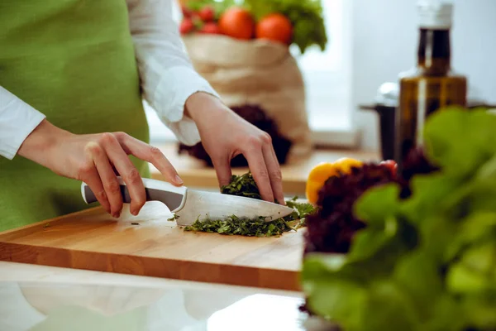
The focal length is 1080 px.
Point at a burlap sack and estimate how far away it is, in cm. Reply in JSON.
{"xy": [256, 81], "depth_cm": 237.1}
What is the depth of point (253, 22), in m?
2.412
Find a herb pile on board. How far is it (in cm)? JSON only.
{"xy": [254, 224], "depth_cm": 135.3}
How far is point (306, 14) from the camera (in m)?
2.414
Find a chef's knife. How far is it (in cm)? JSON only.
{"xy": [198, 203], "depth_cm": 138.6}
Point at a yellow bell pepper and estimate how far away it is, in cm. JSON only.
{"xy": [326, 174], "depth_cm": 144.5}
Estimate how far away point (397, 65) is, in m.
2.515
